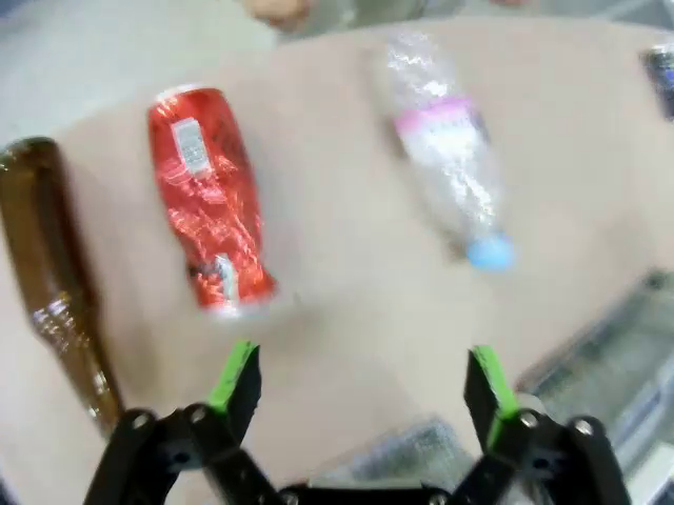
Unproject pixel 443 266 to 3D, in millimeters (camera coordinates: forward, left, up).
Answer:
(294, -79, 5)

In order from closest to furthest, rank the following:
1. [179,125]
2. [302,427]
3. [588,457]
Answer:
[588,457]
[179,125]
[302,427]

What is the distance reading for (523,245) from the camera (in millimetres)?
321

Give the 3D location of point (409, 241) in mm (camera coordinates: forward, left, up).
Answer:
(285, -49, 24)

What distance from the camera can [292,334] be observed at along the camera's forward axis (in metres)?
0.257

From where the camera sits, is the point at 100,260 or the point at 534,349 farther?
the point at 534,349

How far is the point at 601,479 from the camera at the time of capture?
65 mm

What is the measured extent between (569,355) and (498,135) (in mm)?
224

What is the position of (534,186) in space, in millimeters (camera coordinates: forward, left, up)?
(327, -182, 82)

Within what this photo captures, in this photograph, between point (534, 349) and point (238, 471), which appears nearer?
point (238, 471)

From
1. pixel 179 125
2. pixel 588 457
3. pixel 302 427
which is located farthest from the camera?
pixel 302 427

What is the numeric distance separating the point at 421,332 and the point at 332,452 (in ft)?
0.376

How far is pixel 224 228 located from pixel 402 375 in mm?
173

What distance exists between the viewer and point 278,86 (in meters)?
0.256

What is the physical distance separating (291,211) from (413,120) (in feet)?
0.356

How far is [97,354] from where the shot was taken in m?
0.192

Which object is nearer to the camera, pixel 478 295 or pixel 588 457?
pixel 588 457

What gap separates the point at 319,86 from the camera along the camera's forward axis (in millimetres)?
266

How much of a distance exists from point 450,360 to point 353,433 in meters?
0.097

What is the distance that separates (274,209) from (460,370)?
0.195 meters

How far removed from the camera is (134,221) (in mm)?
225

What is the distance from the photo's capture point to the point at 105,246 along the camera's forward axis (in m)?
0.219

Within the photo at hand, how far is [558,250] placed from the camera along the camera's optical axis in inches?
13.23
